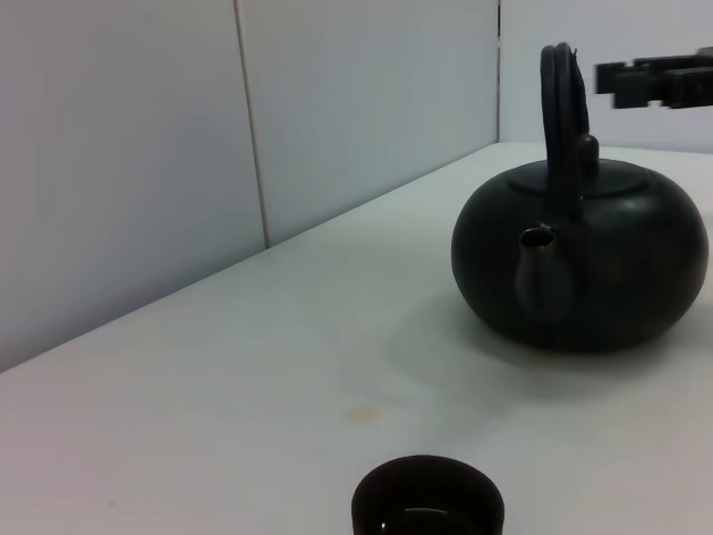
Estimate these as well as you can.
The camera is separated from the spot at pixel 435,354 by 38.5 centimeters.
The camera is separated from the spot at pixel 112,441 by 33.3 centimeters.
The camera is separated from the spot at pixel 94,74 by 42.2 centimeters.
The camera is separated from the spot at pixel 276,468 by 30.4 centimeters.
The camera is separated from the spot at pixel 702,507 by 26.4 centimeters.
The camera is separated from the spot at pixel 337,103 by 59.8 centimeters.
